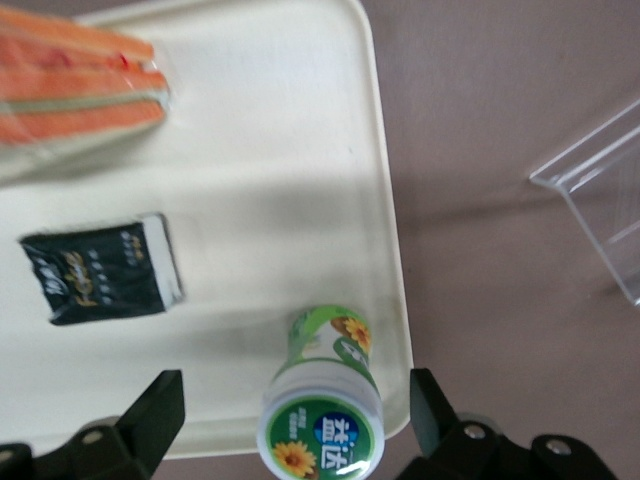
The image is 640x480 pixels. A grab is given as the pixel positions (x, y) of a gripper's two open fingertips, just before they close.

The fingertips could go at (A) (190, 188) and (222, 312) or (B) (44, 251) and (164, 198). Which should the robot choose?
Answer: B

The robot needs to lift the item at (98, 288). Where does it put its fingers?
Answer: [[98, 202], [133, 322]]

